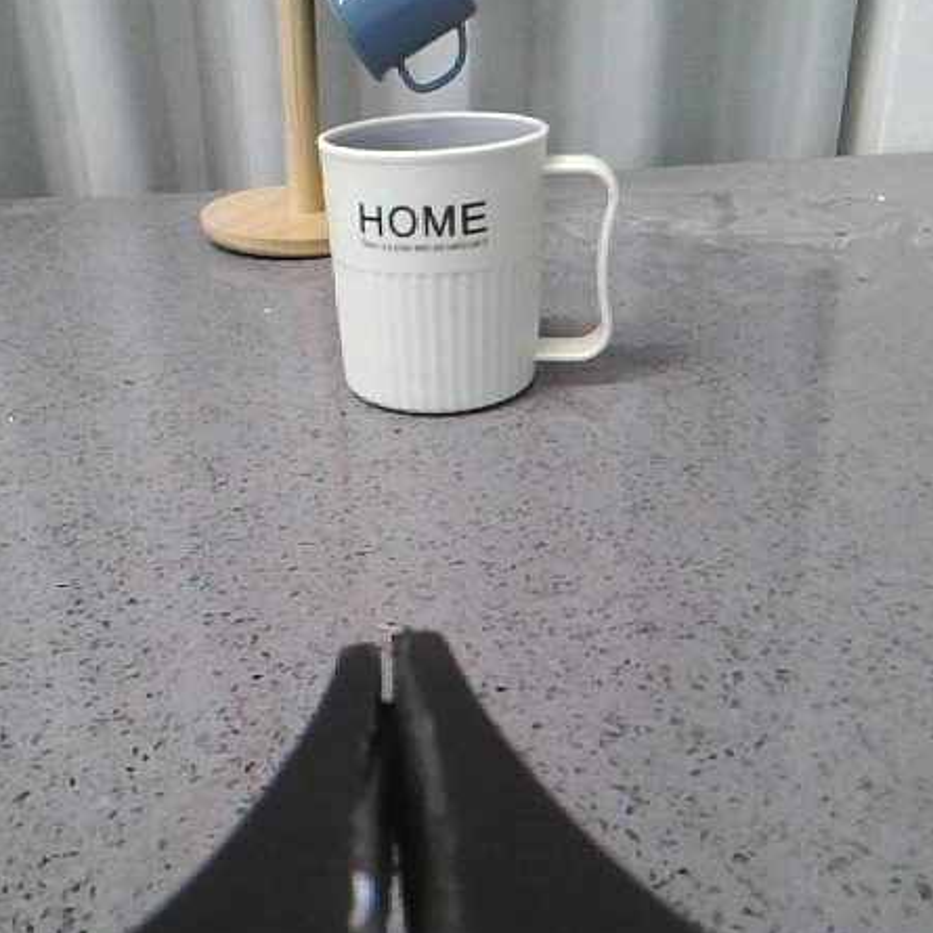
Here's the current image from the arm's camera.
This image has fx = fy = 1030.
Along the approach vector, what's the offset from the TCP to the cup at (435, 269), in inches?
roughly 10.2 in
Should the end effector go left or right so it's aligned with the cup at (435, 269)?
right
